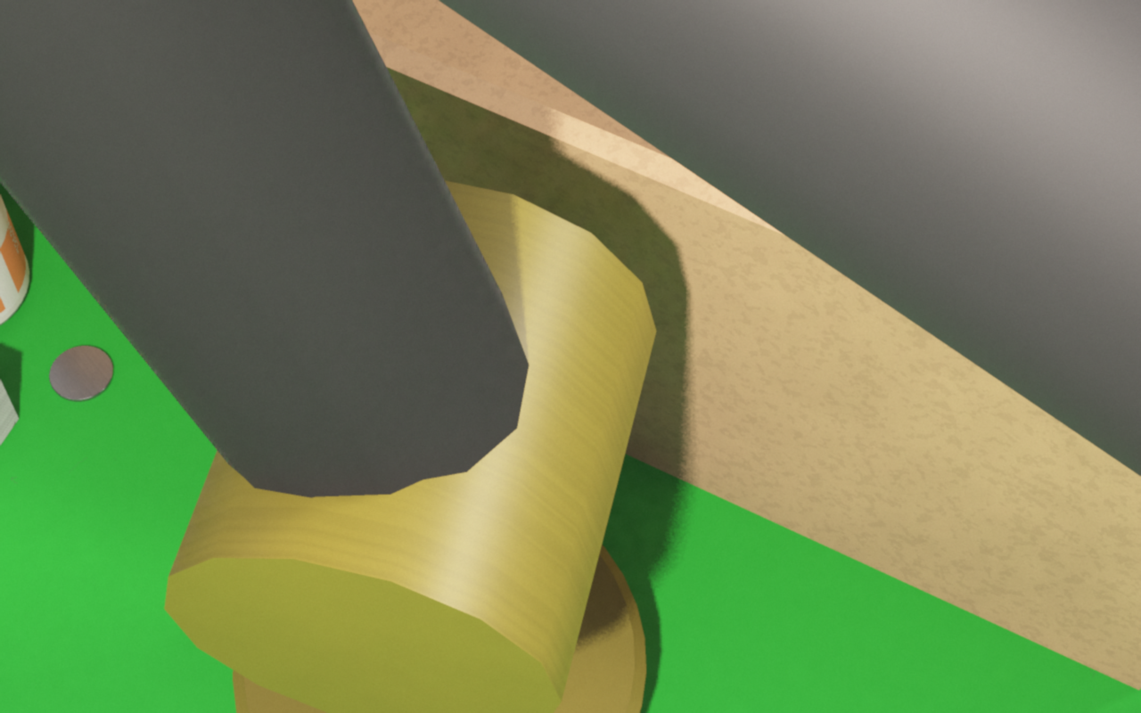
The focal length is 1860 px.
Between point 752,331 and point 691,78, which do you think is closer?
point 691,78

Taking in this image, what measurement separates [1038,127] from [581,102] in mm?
588

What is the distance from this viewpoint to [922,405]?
1.877 feet

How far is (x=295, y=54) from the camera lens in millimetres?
347

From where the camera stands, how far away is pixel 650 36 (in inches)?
7.94

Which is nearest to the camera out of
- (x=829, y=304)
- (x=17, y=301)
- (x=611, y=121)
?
(x=829, y=304)

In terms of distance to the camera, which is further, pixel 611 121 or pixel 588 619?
pixel 611 121

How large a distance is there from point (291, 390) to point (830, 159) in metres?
0.218

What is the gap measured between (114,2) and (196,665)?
1.227 feet

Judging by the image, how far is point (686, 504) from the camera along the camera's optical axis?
2.233ft

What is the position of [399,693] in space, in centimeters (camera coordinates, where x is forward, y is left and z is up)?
(48.6, 4.5, -8.8)

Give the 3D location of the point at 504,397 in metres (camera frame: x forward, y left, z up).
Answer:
(0.447, 0.016, -0.010)

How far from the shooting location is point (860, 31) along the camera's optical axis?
19.1cm

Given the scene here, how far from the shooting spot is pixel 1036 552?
0.608 meters

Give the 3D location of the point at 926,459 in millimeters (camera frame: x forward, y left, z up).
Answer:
(595, -114, -33)

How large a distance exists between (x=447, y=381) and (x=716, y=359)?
0.199 metres

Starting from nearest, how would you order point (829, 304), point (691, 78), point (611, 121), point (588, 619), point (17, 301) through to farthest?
point (691, 78), point (829, 304), point (588, 619), point (17, 301), point (611, 121)

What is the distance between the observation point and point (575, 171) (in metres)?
0.561

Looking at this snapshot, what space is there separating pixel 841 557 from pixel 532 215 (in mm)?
244

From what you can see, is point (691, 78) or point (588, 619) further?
point (588, 619)

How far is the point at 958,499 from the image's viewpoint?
60.5 centimetres

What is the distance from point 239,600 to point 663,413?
0.755 ft

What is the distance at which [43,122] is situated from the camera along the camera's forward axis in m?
0.330
